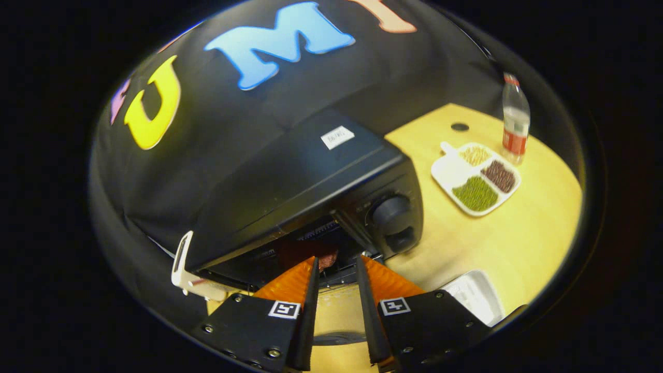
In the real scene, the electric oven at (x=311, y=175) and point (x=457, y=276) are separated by 0.248 m, point to point.
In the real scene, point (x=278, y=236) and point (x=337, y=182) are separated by 0.067 m, point to point.
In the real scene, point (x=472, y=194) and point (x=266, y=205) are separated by 0.304 m, point to point.
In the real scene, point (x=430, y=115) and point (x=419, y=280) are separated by 0.505 m, point to point.
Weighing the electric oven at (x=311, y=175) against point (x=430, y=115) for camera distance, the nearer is the electric oven at (x=311, y=175).
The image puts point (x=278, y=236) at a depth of 0.123 m.
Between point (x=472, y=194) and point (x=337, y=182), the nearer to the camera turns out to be point (x=337, y=182).
